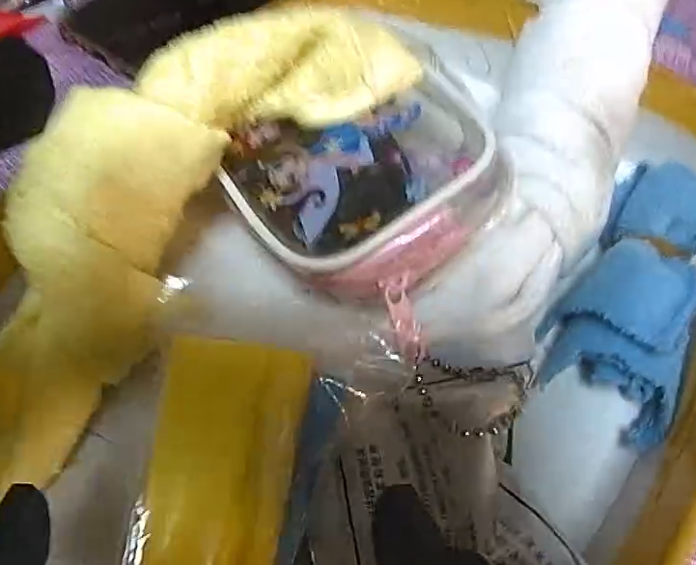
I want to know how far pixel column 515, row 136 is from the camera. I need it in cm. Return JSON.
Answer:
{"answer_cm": 16.3}
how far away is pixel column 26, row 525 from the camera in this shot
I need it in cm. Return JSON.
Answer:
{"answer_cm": 8.4}
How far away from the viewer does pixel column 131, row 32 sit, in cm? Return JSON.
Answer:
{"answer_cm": 23.6}
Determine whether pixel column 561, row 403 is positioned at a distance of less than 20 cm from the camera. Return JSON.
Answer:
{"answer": true}
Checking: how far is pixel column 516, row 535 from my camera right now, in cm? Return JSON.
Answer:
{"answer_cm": 11.7}
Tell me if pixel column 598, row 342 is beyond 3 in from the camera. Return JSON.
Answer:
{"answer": true}
